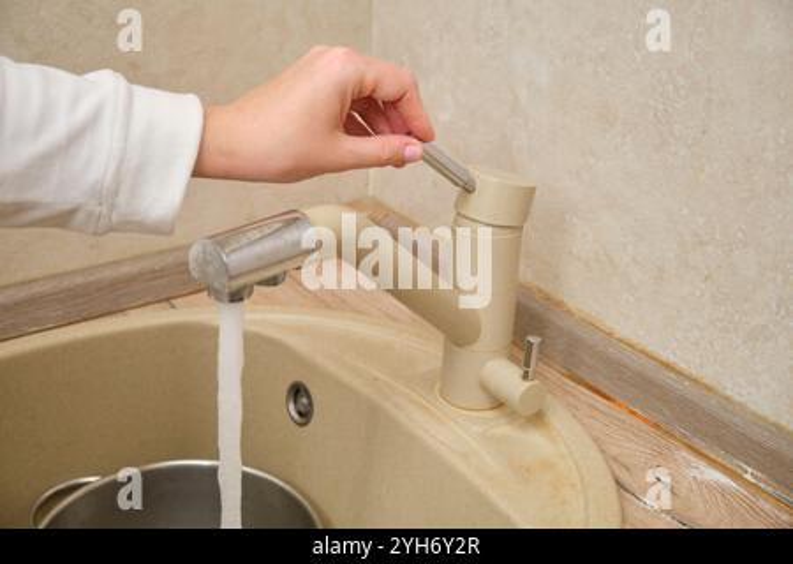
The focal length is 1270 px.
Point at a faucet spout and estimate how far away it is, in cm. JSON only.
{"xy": [432, 304], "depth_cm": 87.4}
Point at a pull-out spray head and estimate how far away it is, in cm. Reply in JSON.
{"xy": [251, 256], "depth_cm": 76.7}
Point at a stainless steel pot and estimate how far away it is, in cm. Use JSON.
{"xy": [173, 503], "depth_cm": 102.9}
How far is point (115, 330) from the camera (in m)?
1.022
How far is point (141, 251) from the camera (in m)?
1.095
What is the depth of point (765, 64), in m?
0.828
